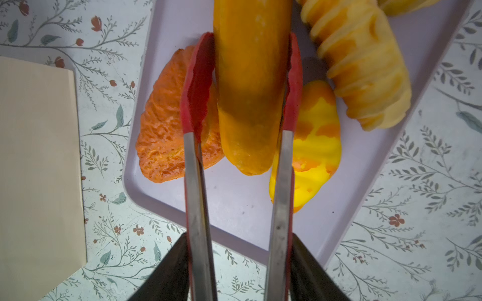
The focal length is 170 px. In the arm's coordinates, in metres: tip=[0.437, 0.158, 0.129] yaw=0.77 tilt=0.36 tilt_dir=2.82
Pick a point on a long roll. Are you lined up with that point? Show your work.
Long roll: pixel (250, 104)
Spot straight below the gripper: (253, 178)
Offset right in the image ≈ 0.002 m
Offset up in the image ≈ 0.075 m
Image right, in the arm's axes = (cos(yaw), sin(yaw)) = (cos(0.77), sin(0.77)) = (0.718, 0.696)
Image up, in the arm's axes = (-sin(yaw), cos(yaw)) = (-0.696, 0.718)
Move = offset right × image right + offset up × image up = 0.002 × (0.718, 0.696) + 0.075 × (-0.696, 0.718) = (-0.051, 0.055) m
Goal = tip + move = (0.437, 0.158) + (-0.051, 0.055) = (0.386, 0.213) m
Length of the move = √((-0.051)² + 0.055²) = 0.075 m
Lined up (within 0.02 m)? 0.075 ≥ 0.02, so no
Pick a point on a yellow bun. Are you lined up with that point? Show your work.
Yellow bun: pixel (312, 145)
Spot straight below the gripper: (253, 178)
Offset right in the image ≈ 0.054 m
Offset up in the image ≈ 0.043 m
Image right, in the arm's axes = (cos(yaw), sin(yaw)) = (cos(0.77), sin(0.77)) = (0.718, 0.696)
Image up, in the arm's axes = (-sin(yaw), cos(yaw)) = (-0.696, 0.718)
Move = offset right × image right + offset up × image up = 0.054 × (0.718, 0.696) + 0.043 × (-0.696, 0.718) = (0.009, 0.068) m
Goal = tip + move = (0.437, 0.158) + (0.009, 0.068) = (0.446, 0.226) m
Length of the move = √(0.009² + 0.068²) = 0.069 m
Lined up (within 0.02 m)? 0.069 ≥ 0.02, so no
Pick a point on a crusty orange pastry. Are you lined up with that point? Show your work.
Crusty orange pastry: pixel (161, 130)
Spot straight below the gripper: (253, 178)
Offset right in the image ≈ -0.084 m
Offset up in the image ≈ 0.055 m
Image right, in the arm's axes = (cos(yaw), sin(yaw)) = (cos(0.77), sin(0.77)) = (0.718, 0.696)
Image up, in the arm's axes = (-sin(yaw), cos(yaw)) = (-0.696, 0.718)
Move = offset right × image right + offset up × image up = -0.084 × (0.718, 0.696) + 0.055 × (-0.696, 0.718) = (-0.099, -0.019) m
Goal = tip + move = (0.437, 0.158) + (-0.099, -0.019) = (0.338, 0.139) m
Length of the move = √((-0.099)² + (-0.019)²) = 0.101 m
Lined up (within 0.02 m)? 0.101 ≥ 0.02, so no
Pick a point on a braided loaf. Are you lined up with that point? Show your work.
Braided loaf: pixel (365, 78)
Spot straight below the gripper: (253, 178)
Offset right in the image ≈ 0.080 m
Offset up in the image ≈ 0.090 m
Image right, in the arm's axes = (cos(yaw), sin(yaw)) = (cos(0.77), sin(0.77)) = (0.718, 0.696)
Image up, in the arm's axes = (-sin(yaw), cos(yaw)) = (-0.696, 0.718)
Move = offset right × image right + offset up × image up = 0.080 × (0.718, 0.696) + 0.090 × (-0.696, 0.718) = (-0.005, 0.120) m
Goal = tip + move = (0.437, 0.158) + (-0.005, 0.120) = (0.432, 0.278) m
Length of the move = √((-0.005)² + 0.120²) = 0.120 m
Lined up (within 0.02 m)? 0.120 ≥ 0.02, so no
